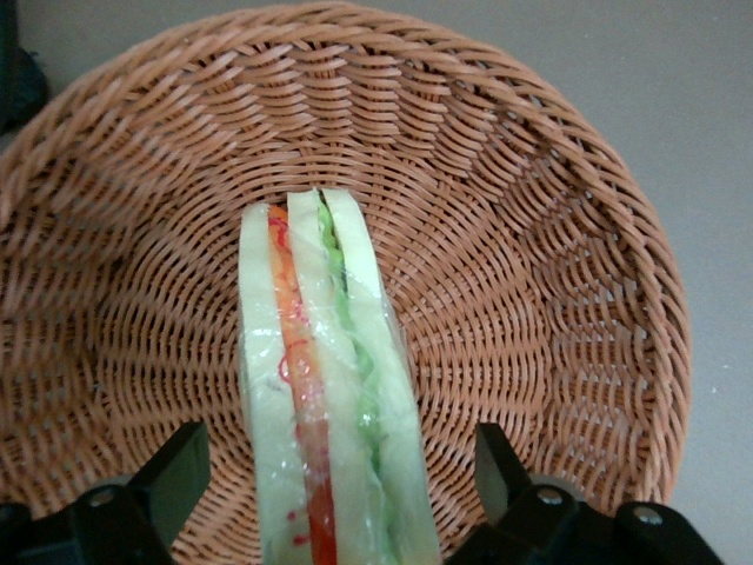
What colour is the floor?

The floor is grey.

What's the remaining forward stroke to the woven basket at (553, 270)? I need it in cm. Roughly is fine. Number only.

5

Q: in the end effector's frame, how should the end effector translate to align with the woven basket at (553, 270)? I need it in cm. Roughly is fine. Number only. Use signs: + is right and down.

9, -5

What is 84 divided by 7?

12

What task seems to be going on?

The gripper seems to be picking up or placing an item in a basket.

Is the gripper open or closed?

The gripper is open.

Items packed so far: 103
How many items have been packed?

103 items

